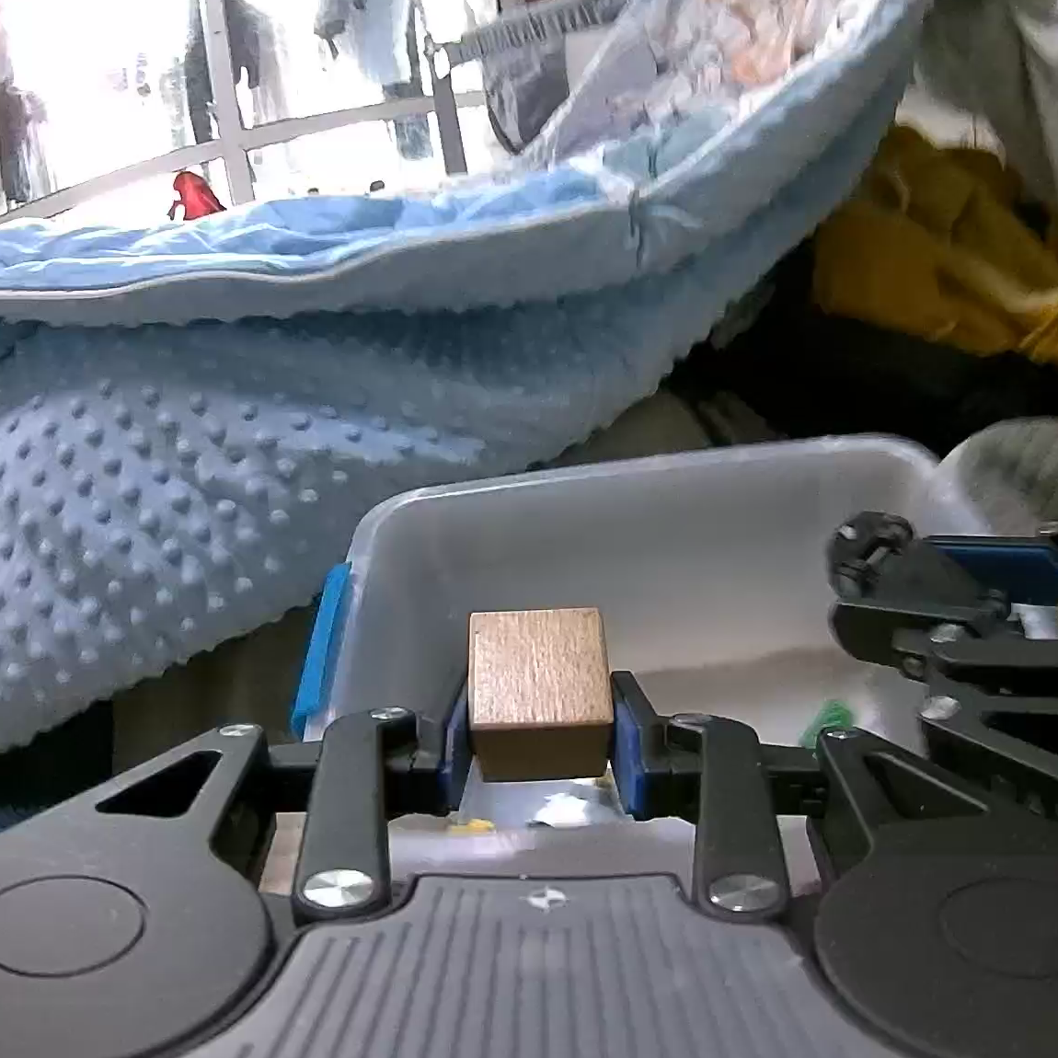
1. Answer right or left: where is the blue clip relative to the small wooden block at (538, 692) in the photo?
left
2. Does the small wooden block at (538, 692) have to move farther from or closer to the camera to get to the pale plastic bin at (661, 522)?
farther
3. Horizontal direction for moving the blue clip to the pale plastic bin at (661, 522)? (left/right)
right
4. Answer farther or closer: relative to the camera, which way must the blue clip move to reach the small wooden block at (538, 692)?
closer
5. With an aperture of 1.1 centimeters, is the gripper wide enough for the small wooden block at (538, 692)? Reply YES or NO.
NO
